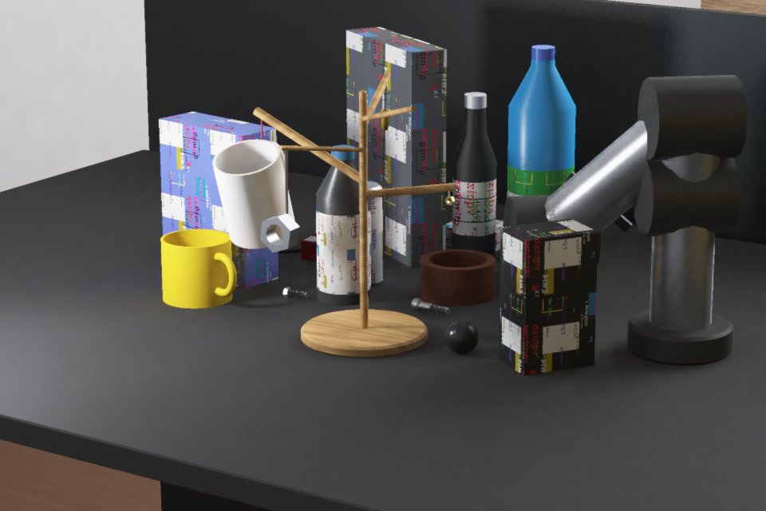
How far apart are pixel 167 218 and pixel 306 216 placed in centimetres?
33.5

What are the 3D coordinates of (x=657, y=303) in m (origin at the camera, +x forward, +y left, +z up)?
(2.396, -0.324, -0.056)

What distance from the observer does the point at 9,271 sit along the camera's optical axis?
9.058ft

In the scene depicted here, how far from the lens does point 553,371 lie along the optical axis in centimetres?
235.6

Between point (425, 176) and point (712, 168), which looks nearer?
point (712, 168)

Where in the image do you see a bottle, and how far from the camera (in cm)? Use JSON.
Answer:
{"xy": [475, 182], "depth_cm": 275.6}

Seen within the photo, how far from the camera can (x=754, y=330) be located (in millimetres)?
2502

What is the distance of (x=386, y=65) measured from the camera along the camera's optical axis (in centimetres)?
276.0

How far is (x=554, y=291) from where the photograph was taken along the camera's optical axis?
91.69 inches

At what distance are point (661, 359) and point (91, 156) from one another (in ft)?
9.76

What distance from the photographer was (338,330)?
2463 millimetres

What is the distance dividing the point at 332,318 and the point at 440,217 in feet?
1.06

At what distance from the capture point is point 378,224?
104.96 inches

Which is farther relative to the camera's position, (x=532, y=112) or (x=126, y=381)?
(x=532, y=112)

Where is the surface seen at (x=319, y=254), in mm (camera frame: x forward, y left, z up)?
(2605, 81, 2)

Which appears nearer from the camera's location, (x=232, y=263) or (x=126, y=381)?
(x=126, y=381)

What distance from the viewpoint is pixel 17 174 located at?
5016 mm

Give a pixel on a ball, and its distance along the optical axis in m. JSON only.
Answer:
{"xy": [461, 337], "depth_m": 2.396}

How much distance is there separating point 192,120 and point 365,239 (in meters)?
0.39
